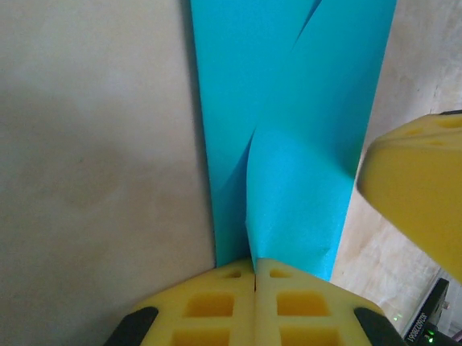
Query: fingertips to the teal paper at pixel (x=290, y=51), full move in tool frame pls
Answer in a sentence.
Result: Measured from the fingertips in the gripper frame, the teal paper at pixel (x=290, y=51) lies 0.9 centimeters to the right, 6.1 centimeters up and 1.3 centimeters forward.
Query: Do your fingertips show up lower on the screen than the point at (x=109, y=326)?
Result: No.
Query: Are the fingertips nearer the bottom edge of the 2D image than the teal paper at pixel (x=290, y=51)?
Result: Yes.
